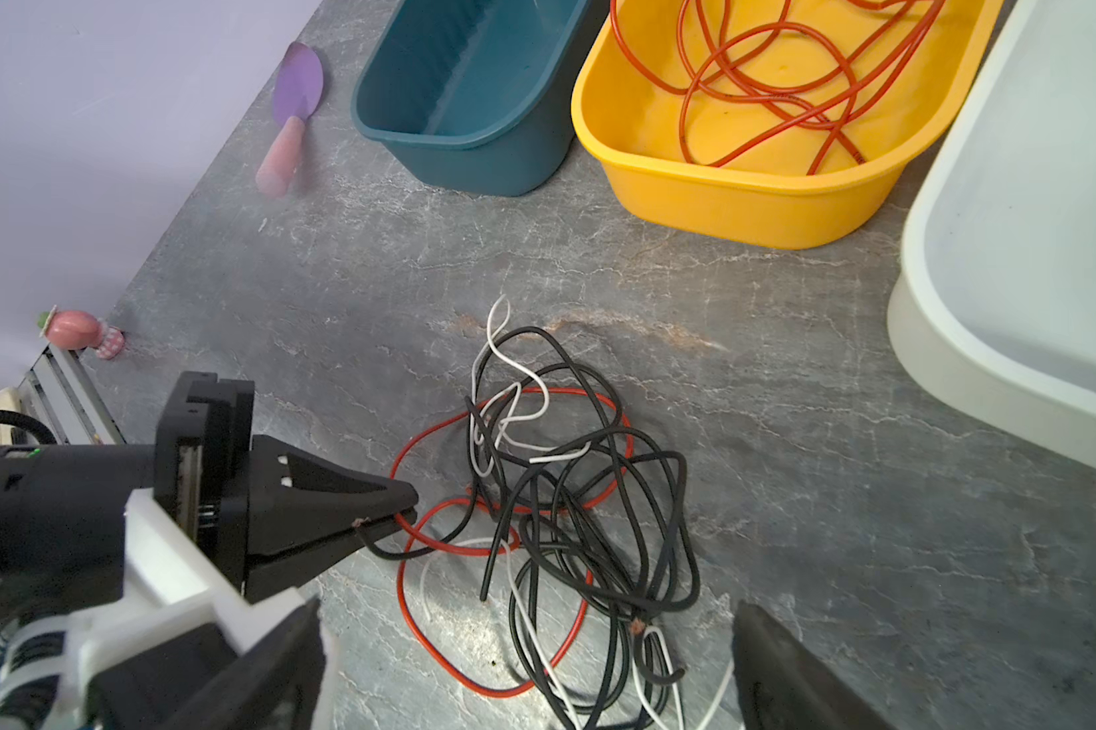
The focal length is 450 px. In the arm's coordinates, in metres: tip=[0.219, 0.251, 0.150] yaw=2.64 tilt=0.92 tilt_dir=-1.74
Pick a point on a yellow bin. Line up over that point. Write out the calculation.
Yellow bin: at (743, 213)
Spot straight below the gripper: (631, 595)
Offset right in the image ≈ 0.072 m
Offset up in the image ≈ 0.156 m
Image right, in the arm's axes = (cos(yaw), sin(yaw)) = (cos(2.64), sin(2.64)) = (-0.877, 0.481)
Image up, in the arm's axes = (-sin(yaw), cos(yaw)) = (-0.481, -0.877)
Move = offset right × image right + offset up × image up = 0.072 × (-0.877, 0.481) + 0.156 × (-0.481, -0.877) = (-0.138, -0.102) m
Target = tip + move = (0.219, 0.251) + (-0.138, -0.102) = (0.081, 0.149) m
Distance to move = √((-0.138)² + (-0.102)²) = 0.172 m
Already lined up (within 0.02 m)? 0.172 ≥ 0.02, so no
